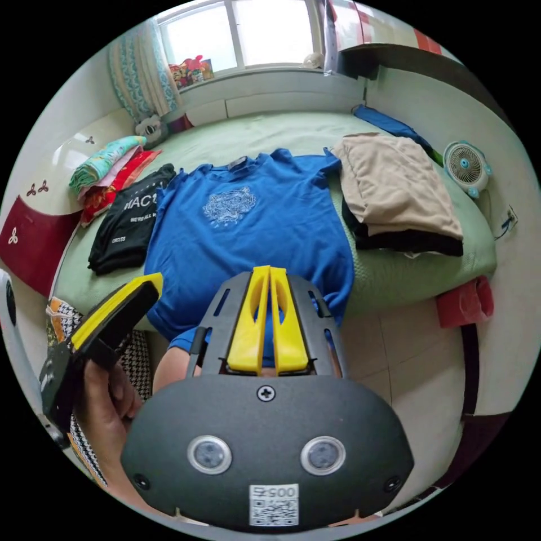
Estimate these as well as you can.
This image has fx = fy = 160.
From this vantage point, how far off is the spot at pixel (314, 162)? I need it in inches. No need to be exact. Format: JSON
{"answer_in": 16}
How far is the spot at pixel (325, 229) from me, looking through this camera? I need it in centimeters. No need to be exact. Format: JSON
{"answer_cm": 30}
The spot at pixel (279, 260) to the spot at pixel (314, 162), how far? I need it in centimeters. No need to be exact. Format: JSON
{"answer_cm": 37}
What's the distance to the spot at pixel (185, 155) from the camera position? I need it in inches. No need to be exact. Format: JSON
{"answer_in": 25}
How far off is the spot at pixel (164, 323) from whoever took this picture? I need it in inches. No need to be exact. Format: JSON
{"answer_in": 12}
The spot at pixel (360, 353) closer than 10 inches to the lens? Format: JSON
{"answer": false}
